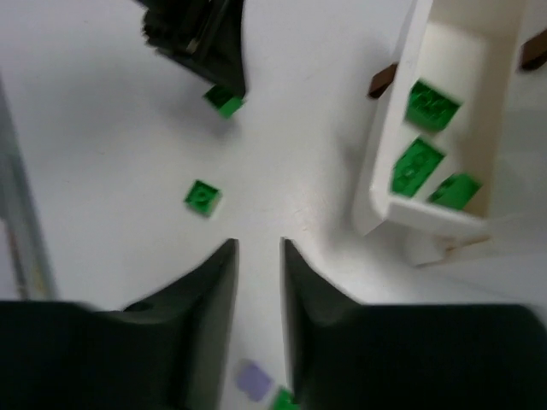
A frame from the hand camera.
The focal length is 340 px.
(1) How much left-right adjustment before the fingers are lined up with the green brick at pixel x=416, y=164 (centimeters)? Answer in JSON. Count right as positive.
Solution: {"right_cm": 13.9}
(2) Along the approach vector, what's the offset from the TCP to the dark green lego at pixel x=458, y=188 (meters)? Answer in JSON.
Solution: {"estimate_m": 0.114}
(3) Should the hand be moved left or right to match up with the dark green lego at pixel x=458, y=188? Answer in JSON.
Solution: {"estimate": "right"}
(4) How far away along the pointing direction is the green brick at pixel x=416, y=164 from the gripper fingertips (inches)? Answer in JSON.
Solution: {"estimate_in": 5.9}
